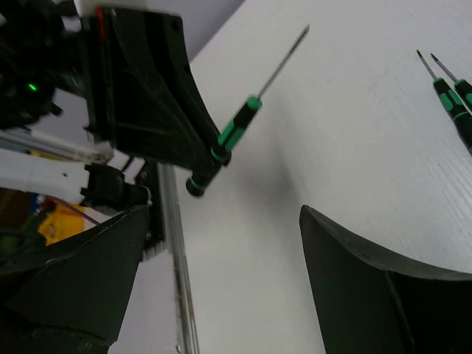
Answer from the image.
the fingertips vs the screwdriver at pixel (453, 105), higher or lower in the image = lower
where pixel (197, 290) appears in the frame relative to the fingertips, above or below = below
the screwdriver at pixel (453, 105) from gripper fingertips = 26 centimetres
